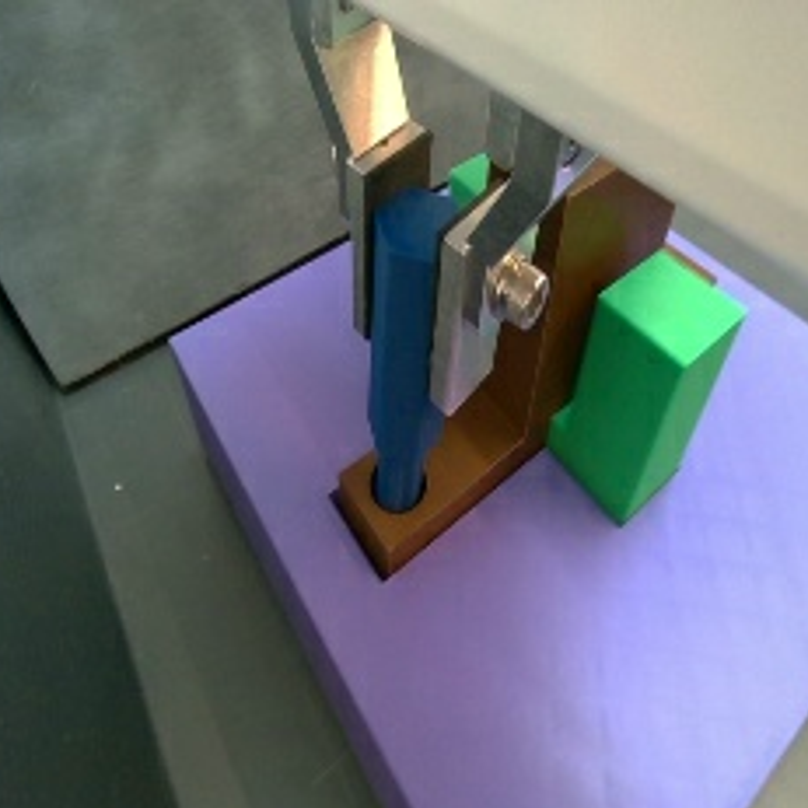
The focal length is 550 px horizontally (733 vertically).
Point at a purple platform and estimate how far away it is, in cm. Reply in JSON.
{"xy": [557, 697], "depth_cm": 15.7}
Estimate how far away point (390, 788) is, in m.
0.161
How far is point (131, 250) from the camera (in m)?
0.312
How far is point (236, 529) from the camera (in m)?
0.254
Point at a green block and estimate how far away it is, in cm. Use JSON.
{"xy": [662, 337], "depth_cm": 15.3}
